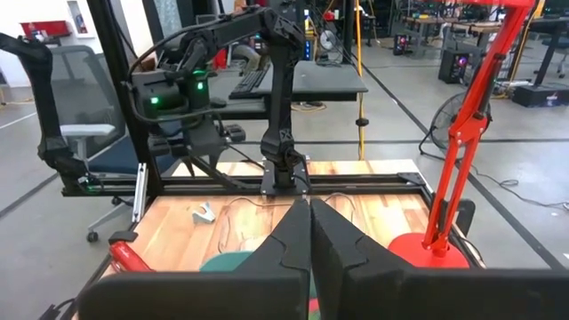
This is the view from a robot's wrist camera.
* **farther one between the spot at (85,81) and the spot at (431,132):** spot at (431,132)
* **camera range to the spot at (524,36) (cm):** 375
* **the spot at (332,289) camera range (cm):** 7
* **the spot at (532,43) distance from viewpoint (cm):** 519
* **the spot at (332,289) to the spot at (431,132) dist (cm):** 292
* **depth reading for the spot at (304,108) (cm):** 408
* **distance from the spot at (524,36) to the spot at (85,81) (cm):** 498
